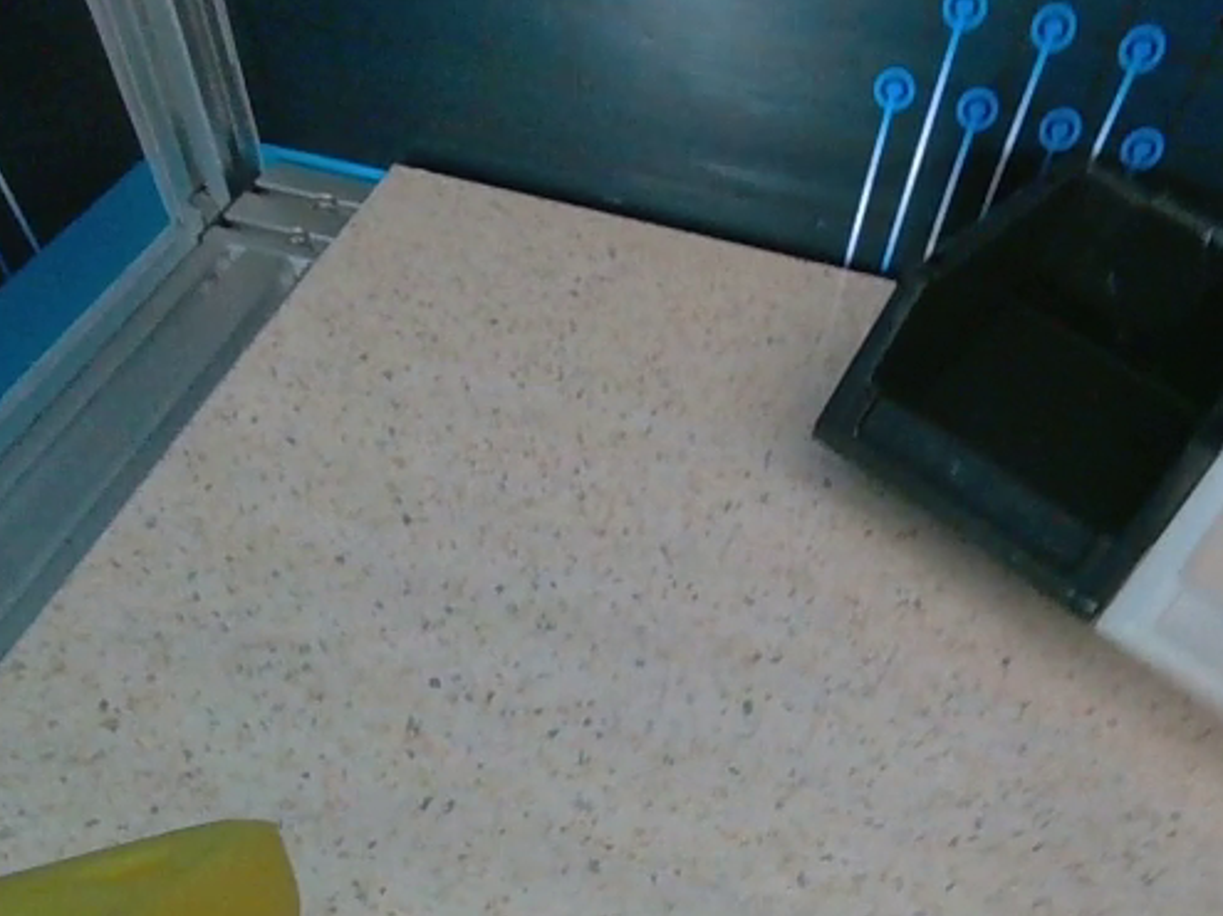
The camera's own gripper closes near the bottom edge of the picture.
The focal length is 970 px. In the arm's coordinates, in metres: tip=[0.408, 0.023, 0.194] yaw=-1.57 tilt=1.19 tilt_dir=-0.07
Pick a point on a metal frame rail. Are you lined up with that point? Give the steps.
Metal frame rail: pixel (112, 357)
Going straight down, the gripper lands: below the image
Offset right in the image: about -0.246 m
Offset up in the image: about 0.279 m
Image right, in the arm's axes = (cos(yaw), sin(yaw)) = (cos(-1.57), sin(-1.57)) = (0.001, -1.000)
Image up, in the arm's axes = (-sin(yaw), cos(yaw)) = (1.000, 0.001)
Move = offset right * image right + offset up * image up = -0.246 * (0.001, -1.000) + 0.279 * (1.000, 0.001) = (0.279, 0.246) m
Target = tip + move = (0.408, 0.023) + (0.279, 0.246) = (0.687, 0.269) m
Distance to move = sqrt(0.279^2 + 0.246^2) = 0.372 m
Lined up (within 0.02 m)? 0.372 >= 0.02, so no
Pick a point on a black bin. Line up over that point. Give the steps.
Black bin: pixel (1053, 382)
Going straight down, the gripper lands: below the image
Offset right in the image: about 0.157 m
Offset up in the image: about 0.299 m
Image right, in the arm's axes = (cos(yaw), sin(yaw)) = (cos(-1.57), sin(-1.57)) = (0.001, -1.000)
Image up, in the arm's axes = (-sin(yaw), cos(yaw)) = (1.000, 0.001)
Move = offset right * image right + offset up * image up = 0.157 * (0.001, -1.000) + 0.299 * (1.000, 0.001) = (0.299, -0.157) m
Target = tip + move = (0.408, 0.023) + (0.299, -0.157) = (0.707, -0.134) m
Distance to move = sqrt(0.299^2 + (-0.157)^2) = 0.338 m
Lined up before the move (within 0.02 m)? 0.338 >= 0.02, so no
